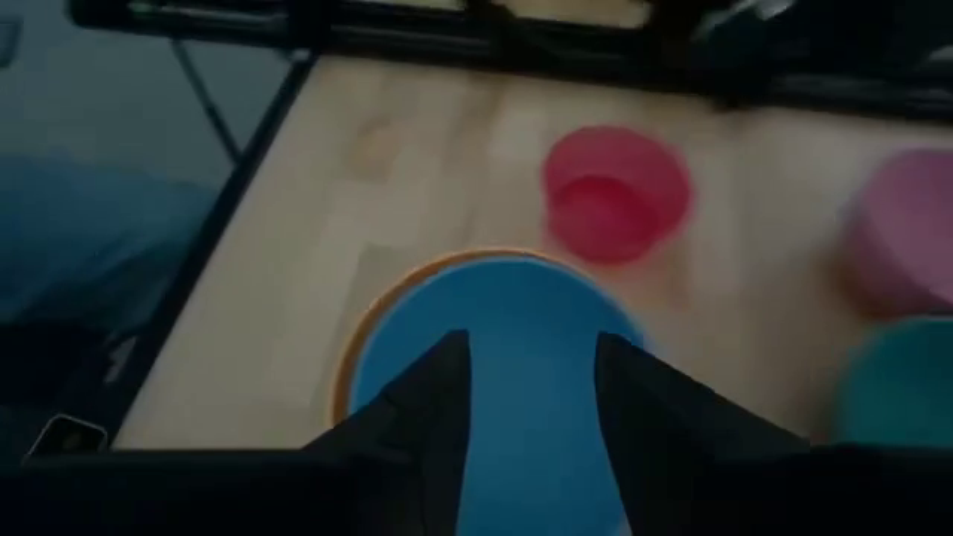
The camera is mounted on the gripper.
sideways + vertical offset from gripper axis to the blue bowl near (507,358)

5 millimeters to the right, 94 millimeters down.

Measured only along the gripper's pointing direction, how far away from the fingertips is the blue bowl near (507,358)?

155 millimeters.

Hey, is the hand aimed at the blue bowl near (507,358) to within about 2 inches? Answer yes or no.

No.

